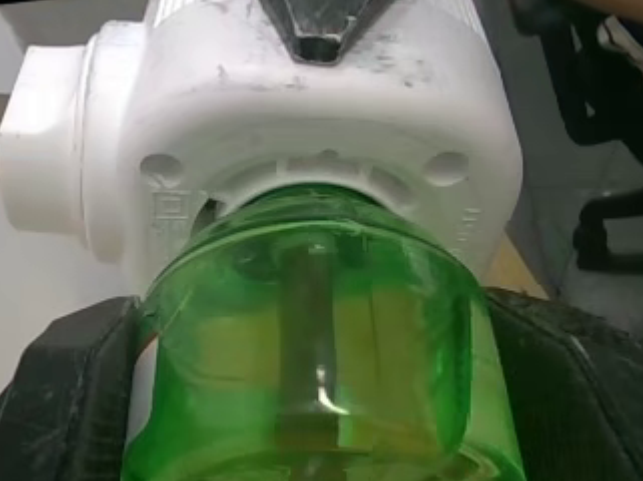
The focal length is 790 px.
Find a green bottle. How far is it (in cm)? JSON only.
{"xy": [321, 437], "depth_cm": 6.7}
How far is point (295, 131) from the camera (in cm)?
9.0
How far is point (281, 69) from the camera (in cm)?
8.8
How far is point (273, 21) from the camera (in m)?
0.09
